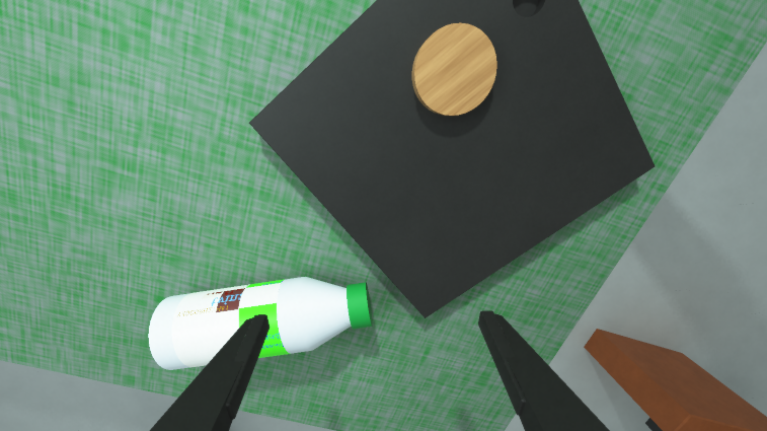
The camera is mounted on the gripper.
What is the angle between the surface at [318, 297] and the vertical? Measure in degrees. 28
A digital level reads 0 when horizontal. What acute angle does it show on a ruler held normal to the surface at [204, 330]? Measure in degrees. 60
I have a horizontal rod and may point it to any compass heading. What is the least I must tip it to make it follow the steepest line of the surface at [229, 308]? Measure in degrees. 55
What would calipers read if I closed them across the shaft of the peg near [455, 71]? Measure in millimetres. 43
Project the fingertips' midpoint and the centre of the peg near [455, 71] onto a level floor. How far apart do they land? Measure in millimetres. 109
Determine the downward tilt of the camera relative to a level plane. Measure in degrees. 72
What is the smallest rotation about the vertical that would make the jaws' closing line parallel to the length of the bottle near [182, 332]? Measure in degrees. 8
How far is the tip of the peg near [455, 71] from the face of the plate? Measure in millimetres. 10
